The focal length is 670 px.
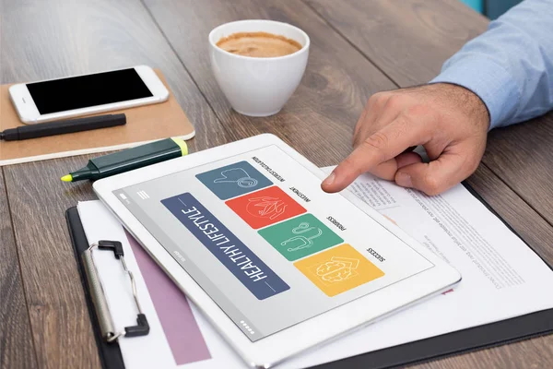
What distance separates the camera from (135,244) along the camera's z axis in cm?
68

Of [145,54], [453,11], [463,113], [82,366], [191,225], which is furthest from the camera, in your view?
[453,11]

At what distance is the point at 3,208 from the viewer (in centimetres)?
74

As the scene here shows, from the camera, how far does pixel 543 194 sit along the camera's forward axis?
82 centimetres

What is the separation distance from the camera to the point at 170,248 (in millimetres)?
656

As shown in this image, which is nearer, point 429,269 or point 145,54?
point 429,269

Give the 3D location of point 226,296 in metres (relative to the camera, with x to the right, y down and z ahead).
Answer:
(-0.04, 0.10, 0.60)

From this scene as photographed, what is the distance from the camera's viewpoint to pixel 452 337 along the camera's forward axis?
0.60m

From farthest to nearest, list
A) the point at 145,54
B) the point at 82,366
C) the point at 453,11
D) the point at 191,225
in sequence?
1. the point at 453,11
2. the point at 145,54
3. the point at 191,225
4. the point at 82,366

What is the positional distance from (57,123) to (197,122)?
0.60 ft

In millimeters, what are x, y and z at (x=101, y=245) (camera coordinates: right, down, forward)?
(-171, 60, 659)

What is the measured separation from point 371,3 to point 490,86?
0.47m

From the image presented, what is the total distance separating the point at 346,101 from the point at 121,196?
414 mm

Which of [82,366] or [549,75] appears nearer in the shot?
[82,366]

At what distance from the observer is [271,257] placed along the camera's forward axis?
645 millimetres

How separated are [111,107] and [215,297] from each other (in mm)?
409

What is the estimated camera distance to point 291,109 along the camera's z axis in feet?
3.21

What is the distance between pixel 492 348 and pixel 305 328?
17 centimetres

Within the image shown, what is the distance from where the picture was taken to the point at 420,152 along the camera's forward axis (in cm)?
90

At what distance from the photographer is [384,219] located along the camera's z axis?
0.71 metres

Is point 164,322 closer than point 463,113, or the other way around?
point 164,322

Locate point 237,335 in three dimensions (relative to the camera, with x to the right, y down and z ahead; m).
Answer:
(-0.03, 0.12, 0.56)

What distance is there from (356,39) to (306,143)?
37 centimetres
